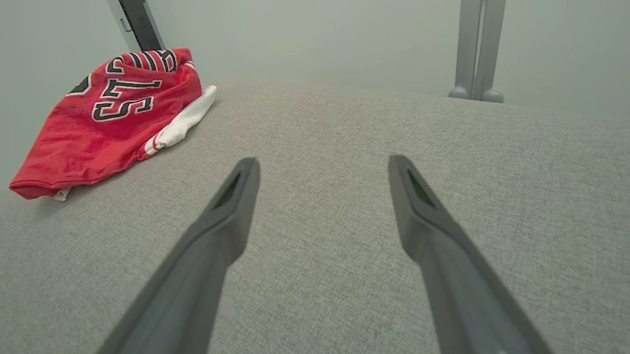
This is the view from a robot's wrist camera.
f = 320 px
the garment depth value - 37 cm
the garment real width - 11 cm
